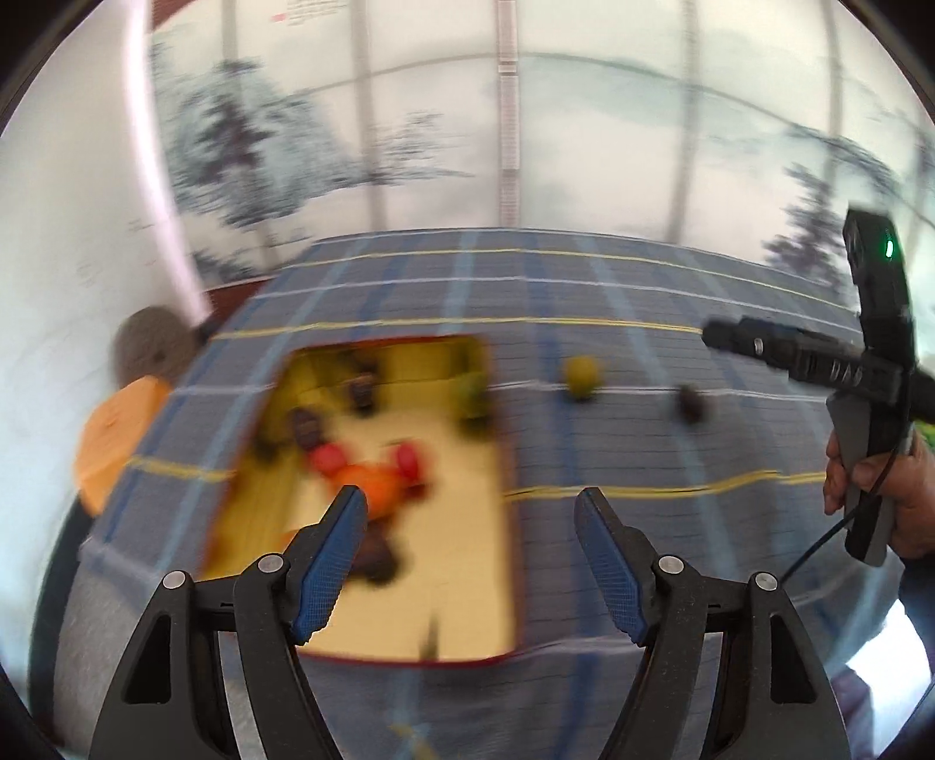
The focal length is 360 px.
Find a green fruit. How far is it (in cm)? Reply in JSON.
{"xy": [579, 370], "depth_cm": 28.6}
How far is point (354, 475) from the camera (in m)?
0.217
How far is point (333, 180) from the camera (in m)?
1.012
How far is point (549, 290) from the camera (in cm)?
44.3
